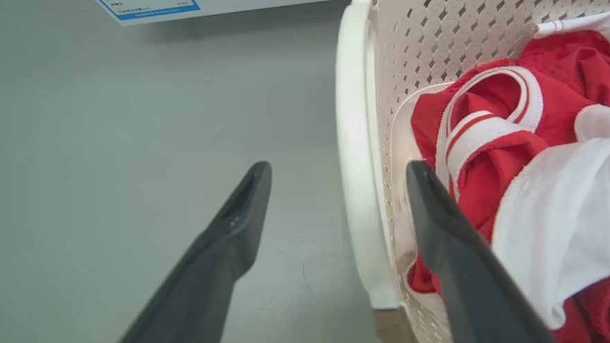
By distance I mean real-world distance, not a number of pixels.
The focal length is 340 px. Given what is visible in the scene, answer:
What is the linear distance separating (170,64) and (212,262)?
0.298 m

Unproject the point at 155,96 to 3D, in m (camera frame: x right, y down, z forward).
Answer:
(-0.136, -0.069, 0.321)

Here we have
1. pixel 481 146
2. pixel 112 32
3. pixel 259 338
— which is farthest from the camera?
pixel 112 32

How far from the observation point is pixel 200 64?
32.4cm

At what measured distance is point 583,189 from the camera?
13.2cm

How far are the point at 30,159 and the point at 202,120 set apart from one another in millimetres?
160

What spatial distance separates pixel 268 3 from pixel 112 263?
253mm

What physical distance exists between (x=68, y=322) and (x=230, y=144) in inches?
7.39

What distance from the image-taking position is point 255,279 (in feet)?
0.888

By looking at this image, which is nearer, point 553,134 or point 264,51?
point 553,134

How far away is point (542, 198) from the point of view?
0.139 meters

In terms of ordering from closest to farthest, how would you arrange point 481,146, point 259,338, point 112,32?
point 481,146
point 259,338
point 112,32

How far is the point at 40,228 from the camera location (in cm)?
30.2

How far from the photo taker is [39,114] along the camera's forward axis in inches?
12.99

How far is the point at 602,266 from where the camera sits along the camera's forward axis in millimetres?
121

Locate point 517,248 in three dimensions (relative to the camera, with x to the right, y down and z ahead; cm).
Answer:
(9.4, 3.4, 14.0)

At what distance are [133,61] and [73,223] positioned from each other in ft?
0.512

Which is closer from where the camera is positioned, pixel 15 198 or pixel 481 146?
pixel 481 146

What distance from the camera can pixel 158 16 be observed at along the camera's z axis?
311 mm

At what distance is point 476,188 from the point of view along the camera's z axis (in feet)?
0.568

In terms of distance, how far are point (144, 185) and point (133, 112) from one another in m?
0.071

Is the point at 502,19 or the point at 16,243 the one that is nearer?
the point at 502,19

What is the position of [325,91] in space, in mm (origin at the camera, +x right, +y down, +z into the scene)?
(19, -71, 299)
